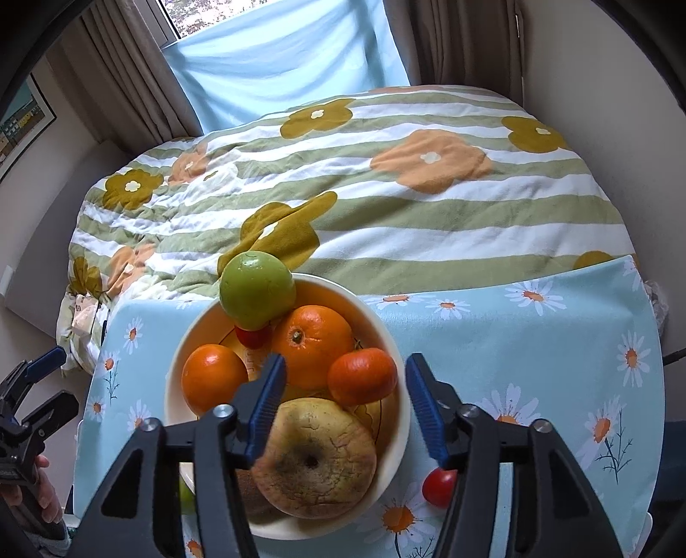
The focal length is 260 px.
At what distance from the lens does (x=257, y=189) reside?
666mm

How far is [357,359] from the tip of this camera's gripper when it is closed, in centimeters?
1.1

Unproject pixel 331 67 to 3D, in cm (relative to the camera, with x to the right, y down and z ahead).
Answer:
(-5.9, -108.4, 91.9)

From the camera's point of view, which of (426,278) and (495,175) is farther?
(495,175)

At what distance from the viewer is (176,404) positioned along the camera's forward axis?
182mm

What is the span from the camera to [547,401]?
0.140 meters

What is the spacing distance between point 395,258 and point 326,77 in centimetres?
113.1

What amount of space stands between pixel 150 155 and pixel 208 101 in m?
0.429

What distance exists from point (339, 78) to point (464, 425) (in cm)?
141.5

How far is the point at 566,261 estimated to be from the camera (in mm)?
338

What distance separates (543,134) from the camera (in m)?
0.491

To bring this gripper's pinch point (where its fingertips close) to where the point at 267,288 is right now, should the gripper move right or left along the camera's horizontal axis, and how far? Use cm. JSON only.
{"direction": "left", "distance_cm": 5.0}

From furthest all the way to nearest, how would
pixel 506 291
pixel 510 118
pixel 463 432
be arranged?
pixel 510 118, pixel 506 291, pixel 463 432

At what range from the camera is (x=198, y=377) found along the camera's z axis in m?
0.156

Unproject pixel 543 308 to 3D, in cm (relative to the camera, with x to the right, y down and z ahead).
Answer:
(16.9, 1.3, 17.7)

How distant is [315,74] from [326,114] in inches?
19.96

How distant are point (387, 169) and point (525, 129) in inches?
19.11

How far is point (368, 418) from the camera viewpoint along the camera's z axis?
16.6 centimetres

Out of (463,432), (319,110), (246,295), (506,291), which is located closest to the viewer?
(463,432)

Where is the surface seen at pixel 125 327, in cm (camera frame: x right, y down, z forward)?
(-32.2, 5.1, 28.8)

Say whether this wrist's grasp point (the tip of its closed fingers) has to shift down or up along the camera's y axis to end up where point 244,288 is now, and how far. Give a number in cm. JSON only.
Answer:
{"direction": "up", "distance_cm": 4.0}

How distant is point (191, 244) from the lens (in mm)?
637

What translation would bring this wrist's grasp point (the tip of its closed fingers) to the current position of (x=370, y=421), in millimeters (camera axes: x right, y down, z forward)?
(17, 51, 35)

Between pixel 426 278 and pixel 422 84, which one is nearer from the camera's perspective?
pixel 426 278

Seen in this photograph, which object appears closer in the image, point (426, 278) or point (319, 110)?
point (426, 278)

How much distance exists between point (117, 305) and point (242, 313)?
2.472 feet

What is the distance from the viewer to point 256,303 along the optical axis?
0.163 metres
